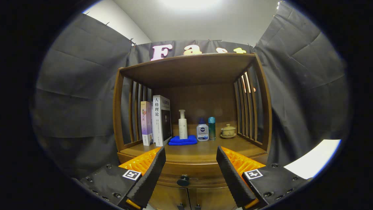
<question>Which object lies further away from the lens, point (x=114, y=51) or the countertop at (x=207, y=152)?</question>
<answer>Point (x=114, y=51)</answer>
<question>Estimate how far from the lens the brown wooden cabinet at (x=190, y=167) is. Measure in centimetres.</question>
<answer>About 27.3 cm</answer>
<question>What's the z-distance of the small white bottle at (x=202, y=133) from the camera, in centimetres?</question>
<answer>About 51.0 cm</answer>
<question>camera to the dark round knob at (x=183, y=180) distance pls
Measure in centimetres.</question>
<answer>About 25.3 cm</answer>
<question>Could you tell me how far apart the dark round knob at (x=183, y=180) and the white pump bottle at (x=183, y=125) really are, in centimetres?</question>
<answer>About 31.9 cm</answer>
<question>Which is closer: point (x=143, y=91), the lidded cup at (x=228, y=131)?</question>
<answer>The lidded cup at (x=228, y=131)</answer>
